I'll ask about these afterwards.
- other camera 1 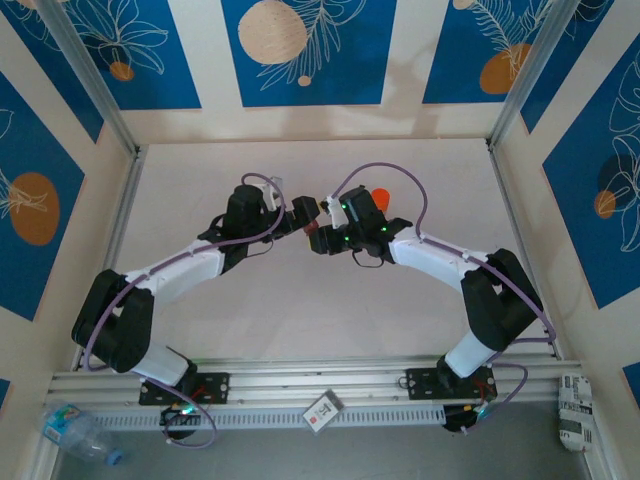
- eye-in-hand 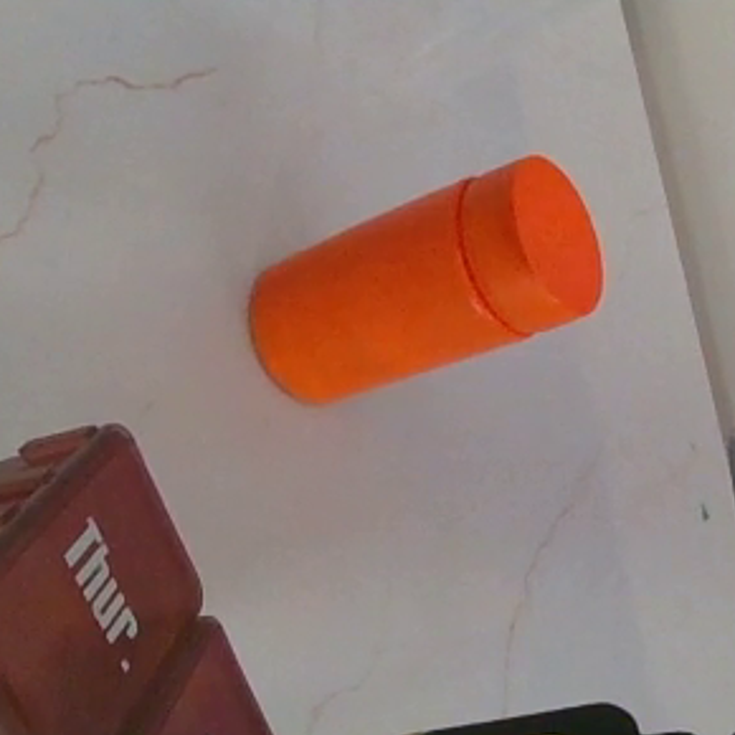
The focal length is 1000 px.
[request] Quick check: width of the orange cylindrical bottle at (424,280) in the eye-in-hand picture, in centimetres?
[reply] I'd put it at 5.0cm.
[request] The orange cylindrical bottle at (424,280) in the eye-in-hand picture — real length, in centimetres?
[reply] About 11.9cm.
